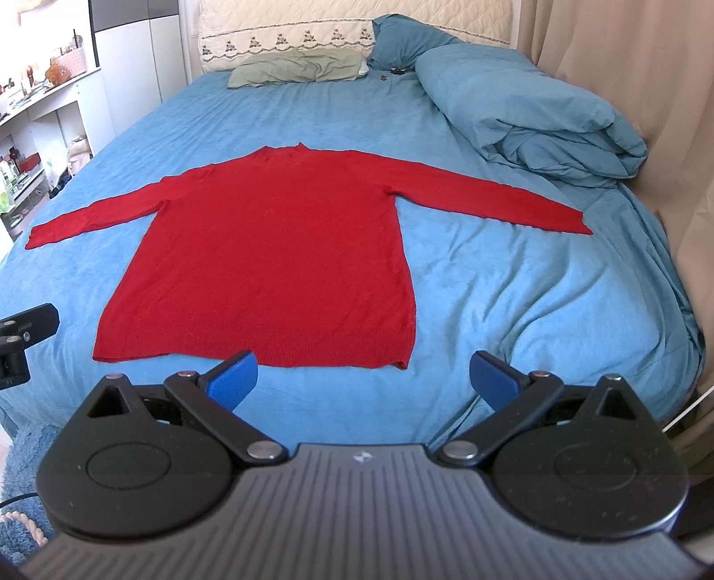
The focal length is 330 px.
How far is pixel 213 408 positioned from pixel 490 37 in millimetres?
2051

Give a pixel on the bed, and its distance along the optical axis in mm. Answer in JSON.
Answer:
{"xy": [491, 276], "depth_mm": 473}

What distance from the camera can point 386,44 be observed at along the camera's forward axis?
54.75 inches

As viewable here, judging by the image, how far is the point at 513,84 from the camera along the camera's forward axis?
27.56 inches

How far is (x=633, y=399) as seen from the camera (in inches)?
2.47

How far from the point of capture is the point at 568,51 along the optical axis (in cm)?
80.8

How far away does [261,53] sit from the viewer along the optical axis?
1.449 meters

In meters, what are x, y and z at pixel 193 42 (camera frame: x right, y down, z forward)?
(-1.034, -1.467, 1.414)

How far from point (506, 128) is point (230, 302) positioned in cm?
67.7

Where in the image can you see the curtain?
(624, 53)

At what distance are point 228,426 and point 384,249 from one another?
44.8 cm

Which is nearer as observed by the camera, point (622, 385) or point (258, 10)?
point (622, 385)

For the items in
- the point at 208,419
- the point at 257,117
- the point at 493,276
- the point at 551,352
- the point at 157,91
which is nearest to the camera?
the point at 208,419

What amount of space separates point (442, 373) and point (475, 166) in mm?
551

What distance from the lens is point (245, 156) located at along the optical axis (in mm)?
754

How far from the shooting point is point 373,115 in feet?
3.215

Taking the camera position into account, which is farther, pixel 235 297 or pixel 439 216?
pixel 439 216

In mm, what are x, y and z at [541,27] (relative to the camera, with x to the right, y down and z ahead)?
(736, -1069, 922)

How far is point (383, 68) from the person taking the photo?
4.705 ft
